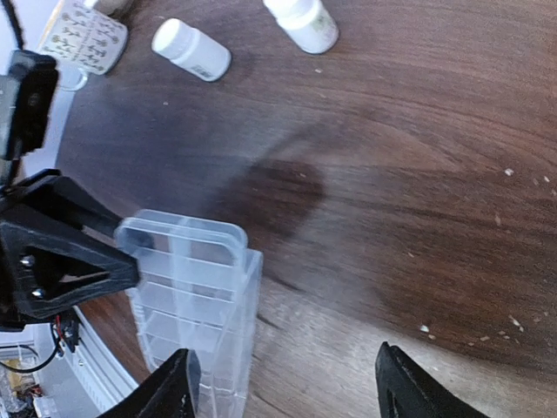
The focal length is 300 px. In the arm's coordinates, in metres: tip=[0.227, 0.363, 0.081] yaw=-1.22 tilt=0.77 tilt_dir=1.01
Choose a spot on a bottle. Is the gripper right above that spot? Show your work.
Bottle: pixel (180, 43)
Going straight down, the gripper lands at: (352, 323)
Error right in the picture: about -0.091 m
Error up in the picture: about 0.185 m
Picture right, in the arm's axes = (cos(yaw), sin(yaw)) = (cos(-1.22), sin(-1.22)) = (0.344, -0.939)
Picture up, in the arm's axes = (-sin(yaw), cos(yaw)) = (0.939, 0.344)
Move = error right * picture right + error up * picture up = -0.091 * (0.344, -0.939) + 0.185 * (0.939, 0.344) = (0.142, 0.149) m
Goal = tip + move = (0.227, 0.363) + (0.142, 0.149) = (0.369, 0.512) m
Distance to move = sqrt(0.142^2 + 0.149^2) = 0.206 m
Lined up (within 0.02 m)? 0.206 >= 0.02, so no
